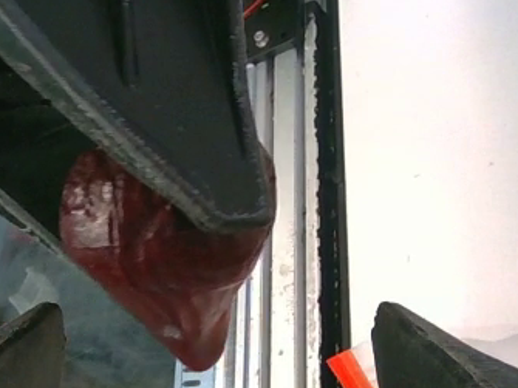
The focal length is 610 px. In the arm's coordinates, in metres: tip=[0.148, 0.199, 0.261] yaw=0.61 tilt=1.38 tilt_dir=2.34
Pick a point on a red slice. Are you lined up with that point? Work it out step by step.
Red slice: pixel (173, 274)
Spot straight below the gripper: (216, 315)
Gap right in the picture ≈ 0.012 m, after correcting for the viewing angle (in raw pixels, the point is left of the landing spot)
Gap up in the picture ≈ -0.001 m
Picture right, in the arm's axes = (cos(yaw), sin(yaw)) = (cos(0.61), sin(0.61)) = (0.820, 0.573)
Picture up, in the arm's axes = (-sin(yaw), cos(yaw)) = (-0.573, 0.820)
Move = gap right × picture right + gap up × picture up = 0.012 × (0.820, 0.573) + (-0.001) × (-0.573, 0.820) = (0.010, 0.006) m
Goal = tip + move = (0.148, 0.199) + (0.010, 0.006) = (0.158, 0.205) m
Distance to move = √(0.010² + 0.006²) = 0.012 m
Lined up (within 0.02 m)? 0.012 < 0.02, so yes
